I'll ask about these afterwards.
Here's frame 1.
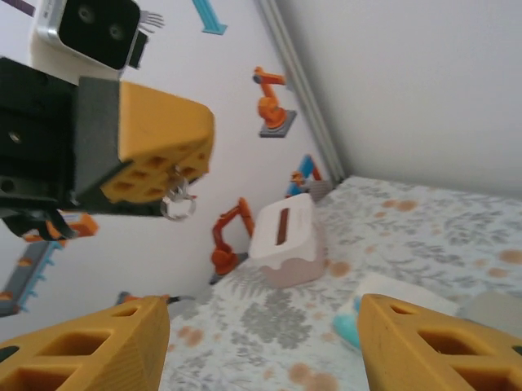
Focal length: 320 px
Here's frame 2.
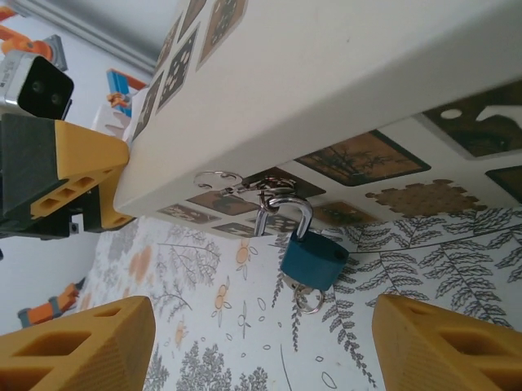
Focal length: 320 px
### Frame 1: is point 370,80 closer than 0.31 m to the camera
no

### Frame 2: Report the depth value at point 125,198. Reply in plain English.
That's 0.173 m.

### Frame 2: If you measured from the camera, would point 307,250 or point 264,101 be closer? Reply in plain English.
point 264,101

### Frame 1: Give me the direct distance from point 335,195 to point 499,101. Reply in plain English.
It's about 0.400 m.

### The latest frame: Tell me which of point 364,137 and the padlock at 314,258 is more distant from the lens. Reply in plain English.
It's the padlock at 314,258.

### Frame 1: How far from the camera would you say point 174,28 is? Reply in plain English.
I'd say 0.679 m.

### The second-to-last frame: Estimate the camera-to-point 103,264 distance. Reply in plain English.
Point 103,264 sits about 0.684 m away.

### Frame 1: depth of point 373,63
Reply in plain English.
It's 0.667 m away.

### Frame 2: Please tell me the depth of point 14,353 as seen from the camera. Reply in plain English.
The camera is 0.063 m from point 14,353.

